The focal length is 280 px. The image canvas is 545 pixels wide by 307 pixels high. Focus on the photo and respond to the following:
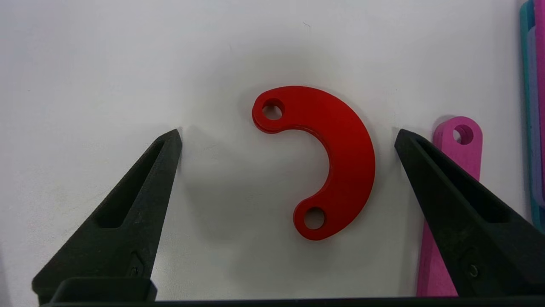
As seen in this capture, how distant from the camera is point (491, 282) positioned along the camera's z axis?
0.069m

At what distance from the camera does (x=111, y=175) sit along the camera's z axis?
12.6 centimetres

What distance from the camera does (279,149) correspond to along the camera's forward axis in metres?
0.128

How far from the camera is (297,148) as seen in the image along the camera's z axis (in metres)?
0.128

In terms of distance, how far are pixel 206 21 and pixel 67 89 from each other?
0.076m

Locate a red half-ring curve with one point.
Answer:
[353, 162]

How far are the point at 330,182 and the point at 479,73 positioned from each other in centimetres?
9.4

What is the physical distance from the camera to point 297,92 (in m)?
0.124

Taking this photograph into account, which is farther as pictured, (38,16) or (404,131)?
(38,16)

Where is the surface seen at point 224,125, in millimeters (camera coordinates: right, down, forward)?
(-22, -12, 130)

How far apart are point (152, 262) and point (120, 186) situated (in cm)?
2.6

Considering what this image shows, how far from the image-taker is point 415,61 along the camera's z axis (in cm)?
13.6

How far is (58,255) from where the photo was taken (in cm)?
6.5

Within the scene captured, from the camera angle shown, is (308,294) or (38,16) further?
(38,16)

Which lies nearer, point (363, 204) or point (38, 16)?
point (363, 204)

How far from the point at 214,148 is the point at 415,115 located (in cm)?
9.7

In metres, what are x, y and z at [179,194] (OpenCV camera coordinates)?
(-0.041, 0.019, 0.125)

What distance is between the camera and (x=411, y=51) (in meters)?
0.137
